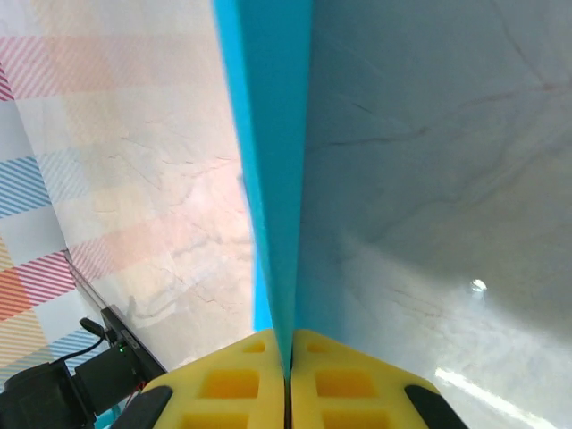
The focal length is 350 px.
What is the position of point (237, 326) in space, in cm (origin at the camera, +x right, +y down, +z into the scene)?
(-2.6, 6.6, 20.7)

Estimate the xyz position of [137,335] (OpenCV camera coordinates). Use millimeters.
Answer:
(-174, 144, 420)

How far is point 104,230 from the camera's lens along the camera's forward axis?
1.179 ft

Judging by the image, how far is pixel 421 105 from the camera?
87mm

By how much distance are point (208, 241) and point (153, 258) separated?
103mm

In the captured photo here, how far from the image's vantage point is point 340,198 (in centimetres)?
11.7

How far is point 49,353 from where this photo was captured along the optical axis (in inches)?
26.02

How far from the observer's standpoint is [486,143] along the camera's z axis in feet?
0.26

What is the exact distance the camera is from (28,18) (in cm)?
30.7

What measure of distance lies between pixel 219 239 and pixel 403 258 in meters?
0.11

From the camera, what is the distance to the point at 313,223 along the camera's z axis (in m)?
0.13

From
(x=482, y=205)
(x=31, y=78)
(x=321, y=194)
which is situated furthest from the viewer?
(x=31, y=78)

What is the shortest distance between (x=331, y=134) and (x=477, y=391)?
0.292 ft

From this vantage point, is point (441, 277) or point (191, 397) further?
point (441, 277)

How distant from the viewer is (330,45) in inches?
3.95

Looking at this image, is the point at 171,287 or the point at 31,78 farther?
the point at 31,78

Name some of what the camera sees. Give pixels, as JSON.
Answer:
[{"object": "paper", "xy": [273, 179]}]

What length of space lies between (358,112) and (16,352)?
2.523 ft
